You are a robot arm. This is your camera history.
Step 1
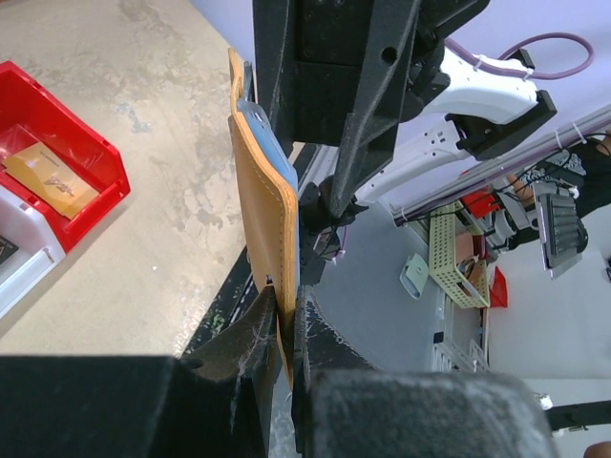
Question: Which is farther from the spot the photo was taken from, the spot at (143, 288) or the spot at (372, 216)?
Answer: The spot at (372, 216) is farther.

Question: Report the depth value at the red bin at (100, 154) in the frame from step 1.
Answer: 45.0 centimetres, roughly.

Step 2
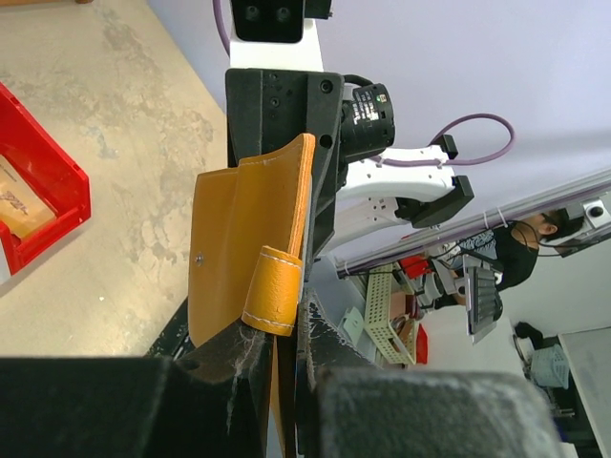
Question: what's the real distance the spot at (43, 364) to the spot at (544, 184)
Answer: About 98.2 centimetres apart.

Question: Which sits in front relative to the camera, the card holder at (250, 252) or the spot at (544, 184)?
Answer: I'd say the card holder at (250, 252).

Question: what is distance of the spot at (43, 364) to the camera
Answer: Maybe 3.4 centimetres.

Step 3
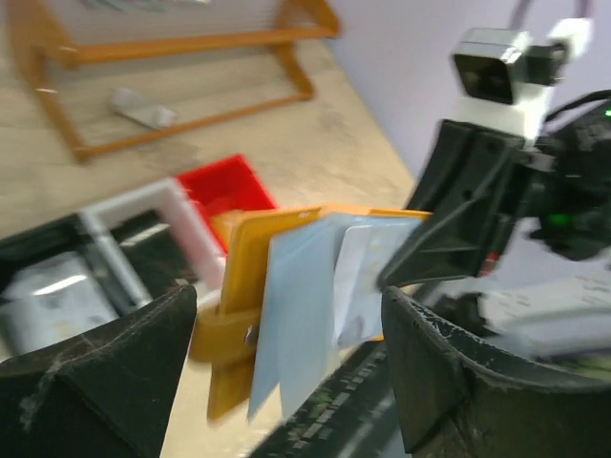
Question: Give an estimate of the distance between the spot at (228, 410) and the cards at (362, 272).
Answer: About 11.0 centimetres apart.

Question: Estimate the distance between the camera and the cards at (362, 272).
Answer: Roughly 22.9 centimetres from the viewpoint.

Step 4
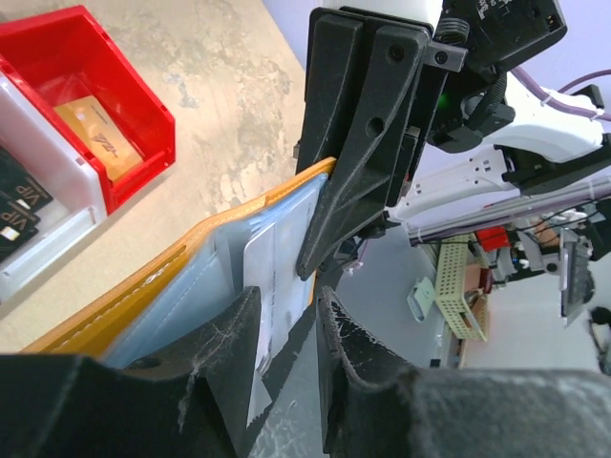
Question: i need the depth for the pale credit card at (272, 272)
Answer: That's 15.9 centimetres.

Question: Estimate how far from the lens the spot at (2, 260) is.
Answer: About 32.7 centimetres from the camera.

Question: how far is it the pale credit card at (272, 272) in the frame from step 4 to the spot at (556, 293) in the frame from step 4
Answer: It's about 347.4 centimetres.

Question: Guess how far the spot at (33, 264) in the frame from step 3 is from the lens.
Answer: Around 43.5 centimetres.

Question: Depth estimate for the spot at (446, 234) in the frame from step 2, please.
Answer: I'd estimate 93.1 centimetres.

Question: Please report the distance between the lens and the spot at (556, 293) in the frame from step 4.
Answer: It's 296.1 centimetres away.

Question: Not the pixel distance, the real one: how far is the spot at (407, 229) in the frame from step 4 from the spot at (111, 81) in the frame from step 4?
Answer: Somewhere around 79.2 centimetres.

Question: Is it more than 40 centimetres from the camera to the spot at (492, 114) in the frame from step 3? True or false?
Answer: false

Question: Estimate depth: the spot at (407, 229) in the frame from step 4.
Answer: It's 101.6 centimetres away.

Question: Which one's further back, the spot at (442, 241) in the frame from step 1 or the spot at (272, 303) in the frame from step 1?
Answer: The spot at (442, 241) in the frame from step 1 is more distant.

